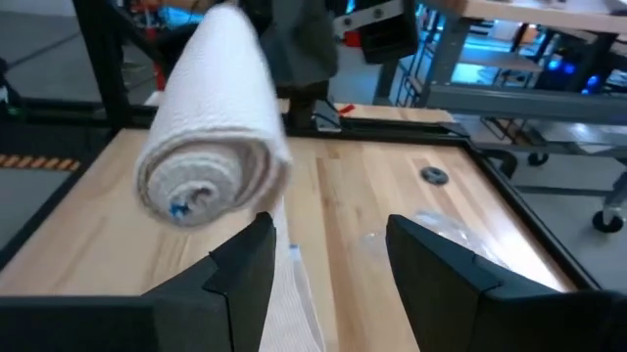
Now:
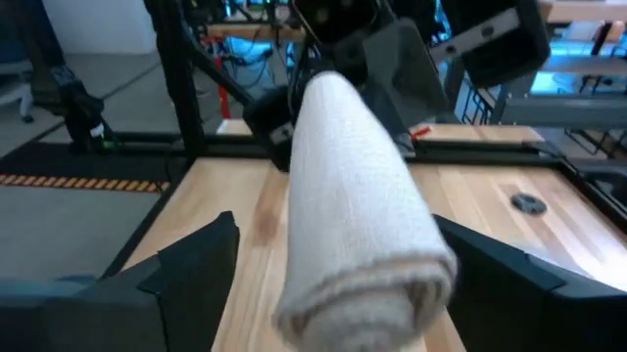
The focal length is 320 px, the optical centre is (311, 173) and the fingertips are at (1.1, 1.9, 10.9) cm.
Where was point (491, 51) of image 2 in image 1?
[382, 32]
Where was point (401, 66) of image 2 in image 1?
[301, 23]
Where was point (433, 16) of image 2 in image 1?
out of view
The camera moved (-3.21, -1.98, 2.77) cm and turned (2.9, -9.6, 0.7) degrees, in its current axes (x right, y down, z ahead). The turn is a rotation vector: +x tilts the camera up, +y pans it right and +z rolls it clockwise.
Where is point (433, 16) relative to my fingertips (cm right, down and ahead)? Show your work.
Same point in image 1: out of view, so can't triangulate
Depth ≈ 18.8 cm
Right of the camera ≈ 7.2 cm
Down from the camera ≈ -9.4 cm
Offset = (right, down, depth) - fingertips = (7.2, -9.4, 18.8) - (1.1, 1.9, 10.9) = (6.1, -11.3, 7.9) cm
Between the fingers? no
